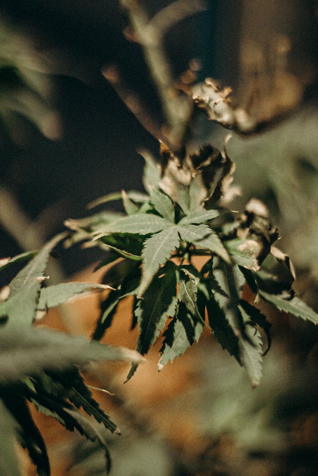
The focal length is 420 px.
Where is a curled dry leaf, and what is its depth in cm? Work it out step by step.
Location: (199, 176)
Edge pixels: (162, 168), (239, 189)
Apparent size = √((239 − 162)² + (189 − 168)²) = 80 px
Actual size ≈ 3.4 cm
Depth = focal length × actual size / apparent size = 420 × 3.4 / 80 = 17.9 cm
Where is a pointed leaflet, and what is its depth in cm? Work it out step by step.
Location: (155, 309)
Edge pixels: (126, 381), (171, 262)
Apparent size = √((171 − 126)² + (381 − 262)²) = 127 px
Actual size ≈ 4.8 cm
Depth = focal length × actual size / apparent size = 420 × 4.8 / 127 = 15.9 cm
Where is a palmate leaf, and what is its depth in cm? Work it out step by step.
Location: (237, 325)
Edge pixels: (219, 268), (256, 384)
Apparent size = √((256 − 219)² + (384 − 268)²) = 122 px
Actual size ≈ 4.5 cm
Depth = focal length × actual size / apparent size = 420 × 4.5 / 122 = 15.5 cm
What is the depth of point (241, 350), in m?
0.15
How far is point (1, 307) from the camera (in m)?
0.15
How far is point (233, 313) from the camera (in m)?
0.15
